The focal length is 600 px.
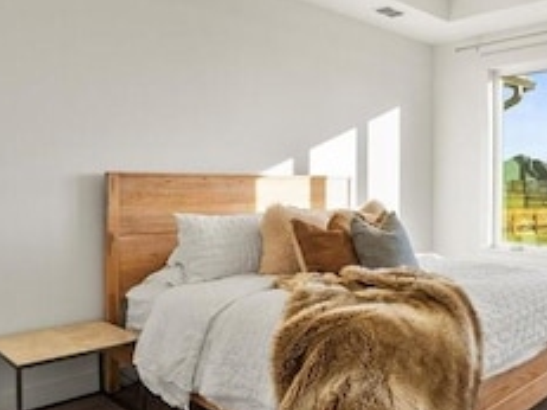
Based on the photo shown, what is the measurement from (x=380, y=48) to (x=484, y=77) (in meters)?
0.99

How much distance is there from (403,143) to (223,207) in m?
2.08

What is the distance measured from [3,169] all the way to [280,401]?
6.51ft

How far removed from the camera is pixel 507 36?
489cm

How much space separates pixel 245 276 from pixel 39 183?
115 cm

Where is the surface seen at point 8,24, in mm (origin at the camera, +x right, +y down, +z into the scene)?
(-1250, -898, 3296)

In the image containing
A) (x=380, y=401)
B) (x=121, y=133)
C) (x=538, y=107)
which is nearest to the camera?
(x=380, y=401)

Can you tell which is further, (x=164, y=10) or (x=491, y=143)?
(x=491, y=143)

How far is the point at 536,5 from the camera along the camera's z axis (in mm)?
4182

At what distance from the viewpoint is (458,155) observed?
5.39 metres

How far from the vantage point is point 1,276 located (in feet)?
10.8

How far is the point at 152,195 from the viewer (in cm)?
370

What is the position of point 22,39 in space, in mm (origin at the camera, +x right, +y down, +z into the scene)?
(-1202, -842, 3341)

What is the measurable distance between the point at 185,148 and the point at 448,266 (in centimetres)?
180

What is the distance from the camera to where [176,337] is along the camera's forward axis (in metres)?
2.85

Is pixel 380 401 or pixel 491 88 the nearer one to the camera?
pixel 380 401

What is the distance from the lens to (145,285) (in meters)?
3.45

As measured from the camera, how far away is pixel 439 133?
5536mm

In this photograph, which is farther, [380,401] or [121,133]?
[121,133]

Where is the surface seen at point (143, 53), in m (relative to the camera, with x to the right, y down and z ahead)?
(-0.71, -0.90, 3.77)

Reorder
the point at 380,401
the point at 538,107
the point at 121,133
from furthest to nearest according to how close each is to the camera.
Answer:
the point at 538,107 → the point at 121,133 → the point at 380,401

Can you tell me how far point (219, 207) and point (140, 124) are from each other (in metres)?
0.68

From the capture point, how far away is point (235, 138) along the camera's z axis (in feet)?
13.7
